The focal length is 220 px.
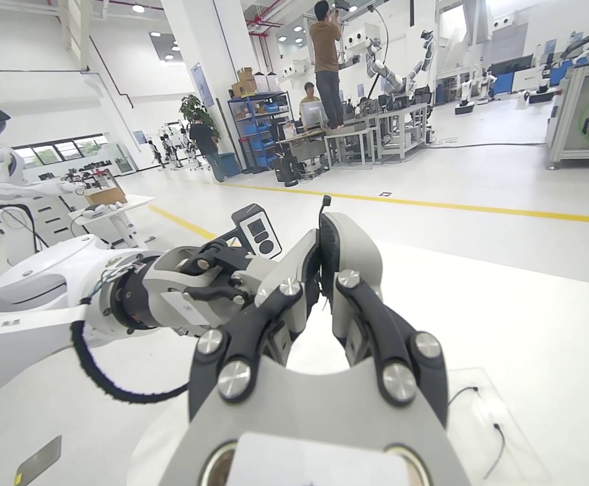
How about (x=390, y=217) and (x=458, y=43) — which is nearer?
(x=390, y=217)

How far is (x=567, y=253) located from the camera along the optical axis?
1134 millimetres

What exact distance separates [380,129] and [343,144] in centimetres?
69.8

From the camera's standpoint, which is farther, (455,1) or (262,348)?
(455,1)

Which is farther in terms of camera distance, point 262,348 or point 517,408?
point 517,408

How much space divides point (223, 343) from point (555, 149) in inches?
134.80

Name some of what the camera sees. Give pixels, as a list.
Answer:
- zip tie (327, 199)

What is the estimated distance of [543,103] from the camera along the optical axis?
3630mm

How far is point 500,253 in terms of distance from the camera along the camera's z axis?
4.204 ft

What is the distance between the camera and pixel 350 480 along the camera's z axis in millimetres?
44

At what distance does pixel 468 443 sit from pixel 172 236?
3.21 metres

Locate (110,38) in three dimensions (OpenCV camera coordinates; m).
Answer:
(-4.521, -5.107, 5.520)

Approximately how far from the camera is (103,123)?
240.56 inches

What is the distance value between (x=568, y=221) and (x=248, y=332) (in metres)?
2.36

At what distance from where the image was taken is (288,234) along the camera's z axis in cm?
223.2

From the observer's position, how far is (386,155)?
12.268 feet

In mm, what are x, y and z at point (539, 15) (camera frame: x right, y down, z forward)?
(4788, -4445, 3309)

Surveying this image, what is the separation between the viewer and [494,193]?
1864mm
